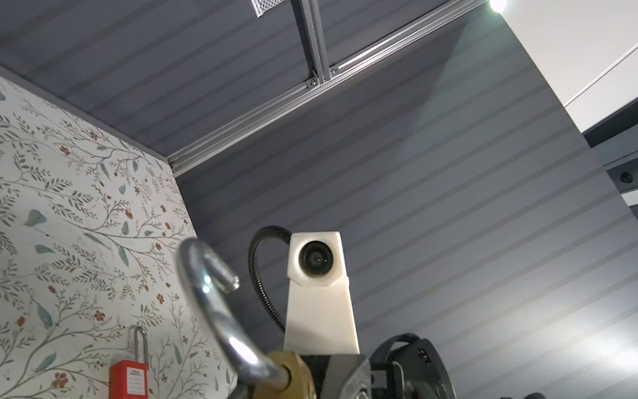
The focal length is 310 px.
<question>How far is the red padlock at 128,383 from me, looking through this camera?</question>
<answer>The distance from the camera to the red padlock at 128,383 is 15 inches.</answer>
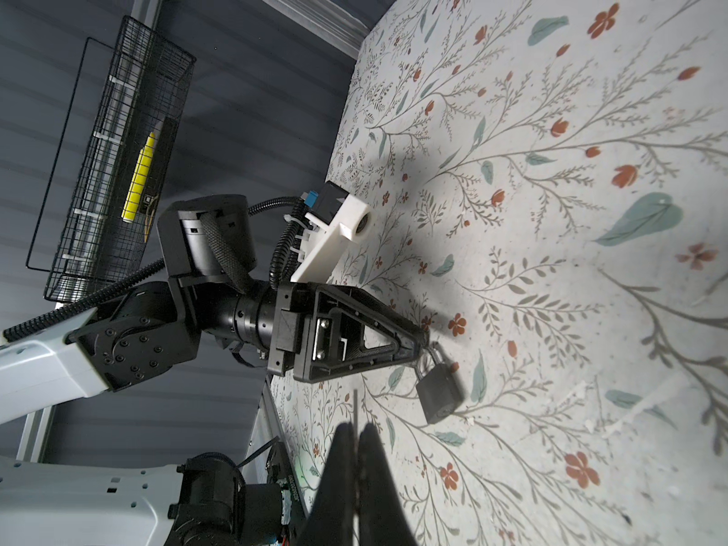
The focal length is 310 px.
<question>How far is the thin key at 356,401 from me, looking through this camera?</question>
<answer>The distance from the camera to the thin key at 356,401 is 13 inches.</answer>
